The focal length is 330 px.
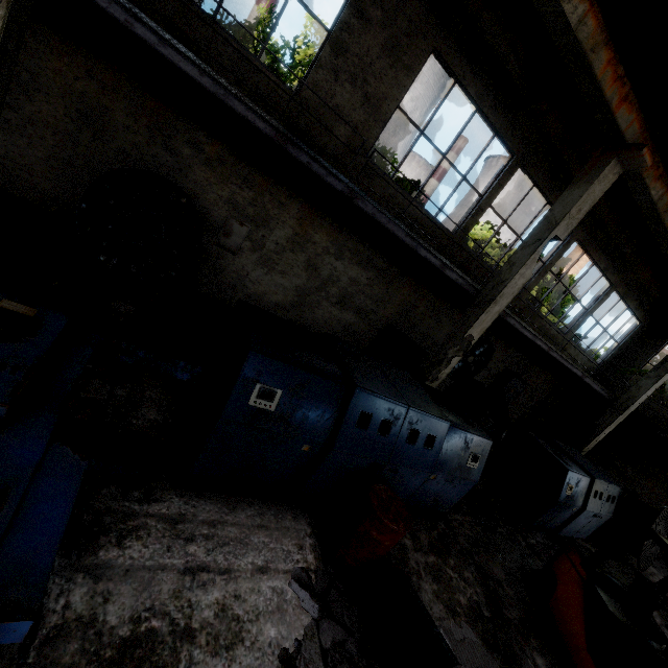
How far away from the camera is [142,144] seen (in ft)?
21.8

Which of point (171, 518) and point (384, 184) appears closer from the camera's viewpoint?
point (171, 518)

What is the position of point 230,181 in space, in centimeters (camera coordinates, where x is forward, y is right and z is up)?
(744, -231, 341)

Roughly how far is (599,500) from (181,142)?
13.8m

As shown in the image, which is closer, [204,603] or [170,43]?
[204,603]

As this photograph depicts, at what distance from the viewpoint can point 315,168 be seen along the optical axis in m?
5.64

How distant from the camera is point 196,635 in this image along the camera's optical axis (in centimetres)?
282

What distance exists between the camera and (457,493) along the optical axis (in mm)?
6242

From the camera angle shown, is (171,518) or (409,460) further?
(409,460)

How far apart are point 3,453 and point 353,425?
3.43 meters

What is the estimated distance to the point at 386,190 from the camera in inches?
341

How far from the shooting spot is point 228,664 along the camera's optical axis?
109 inches

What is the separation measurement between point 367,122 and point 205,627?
9.06 meters

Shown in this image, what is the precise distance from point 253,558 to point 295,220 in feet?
23.2

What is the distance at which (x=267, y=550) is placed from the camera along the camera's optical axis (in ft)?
12.5

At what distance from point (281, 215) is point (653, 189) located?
8.49 m

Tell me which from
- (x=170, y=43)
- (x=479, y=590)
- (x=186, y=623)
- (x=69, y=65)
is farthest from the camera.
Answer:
(x=69, y=65)

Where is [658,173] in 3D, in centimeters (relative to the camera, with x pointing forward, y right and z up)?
(729, 708, 350)

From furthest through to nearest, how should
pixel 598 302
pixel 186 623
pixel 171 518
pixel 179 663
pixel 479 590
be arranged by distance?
pixel 598 302, pixel 479 590, pixel 171 518, pixel 186 623, pixel 179 663

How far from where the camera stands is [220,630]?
2.94 metres

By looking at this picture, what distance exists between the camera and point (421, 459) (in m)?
5.21

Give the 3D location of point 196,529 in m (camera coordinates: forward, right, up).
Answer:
(3.54, -1.46, -2.08)

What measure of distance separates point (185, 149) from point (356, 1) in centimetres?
446
